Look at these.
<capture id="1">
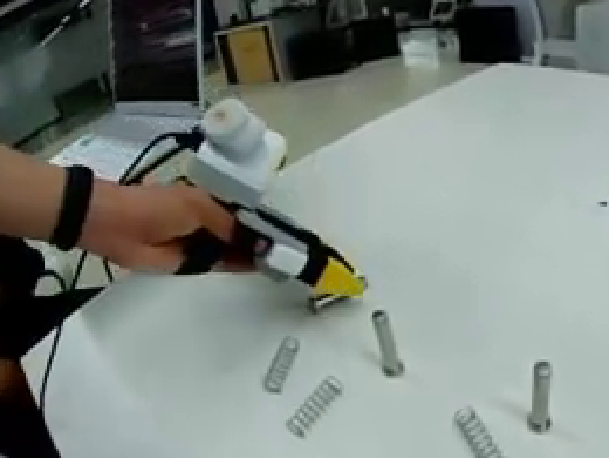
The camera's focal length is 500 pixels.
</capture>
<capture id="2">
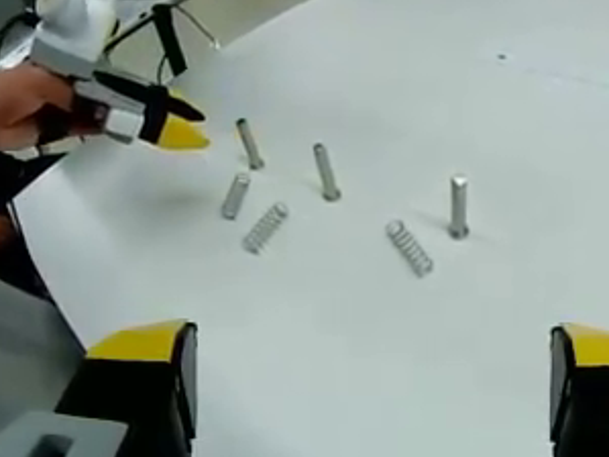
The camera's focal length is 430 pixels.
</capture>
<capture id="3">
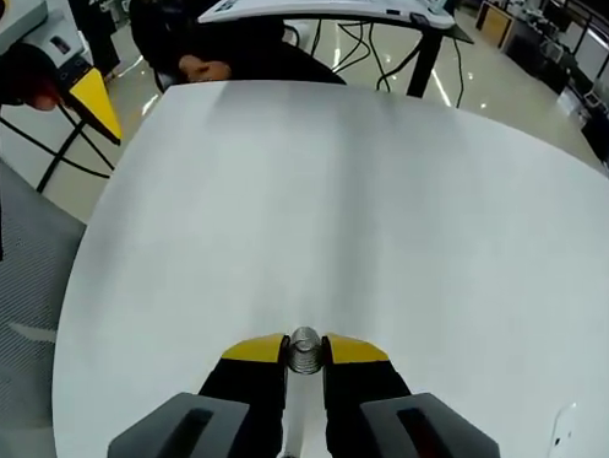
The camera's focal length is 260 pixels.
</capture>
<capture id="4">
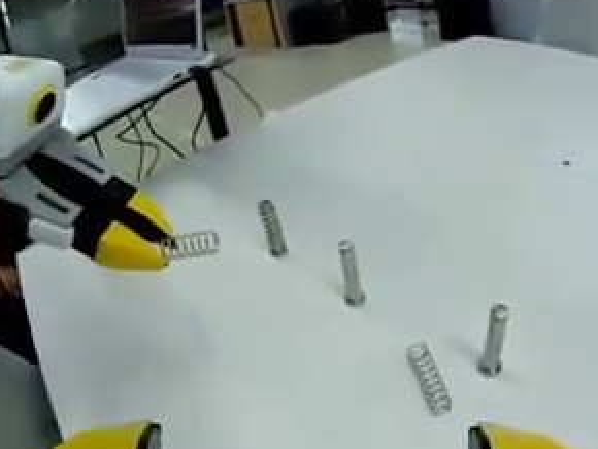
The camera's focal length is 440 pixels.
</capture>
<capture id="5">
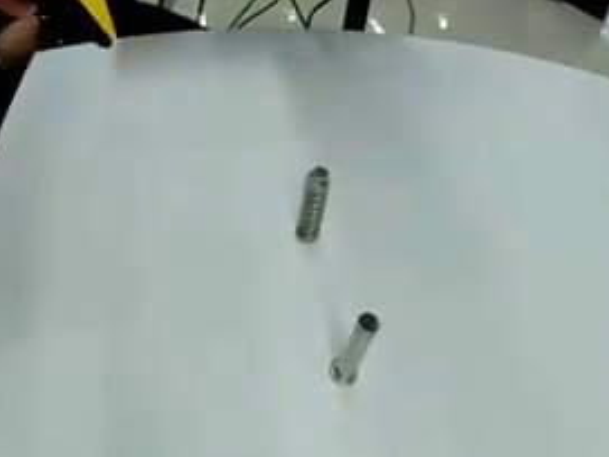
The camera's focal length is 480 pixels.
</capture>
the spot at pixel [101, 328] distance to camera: 10.3in
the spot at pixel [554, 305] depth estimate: 12.7in
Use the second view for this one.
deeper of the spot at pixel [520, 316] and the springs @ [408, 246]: The springs @ [408, 246]
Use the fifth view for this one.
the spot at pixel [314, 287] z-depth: 11.9in
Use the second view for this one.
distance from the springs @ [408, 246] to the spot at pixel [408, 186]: 3.0in
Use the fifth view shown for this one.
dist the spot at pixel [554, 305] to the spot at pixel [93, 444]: 12.9in
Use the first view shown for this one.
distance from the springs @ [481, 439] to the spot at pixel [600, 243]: 10.6in
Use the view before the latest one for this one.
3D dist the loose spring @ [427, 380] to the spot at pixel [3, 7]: 261.2in
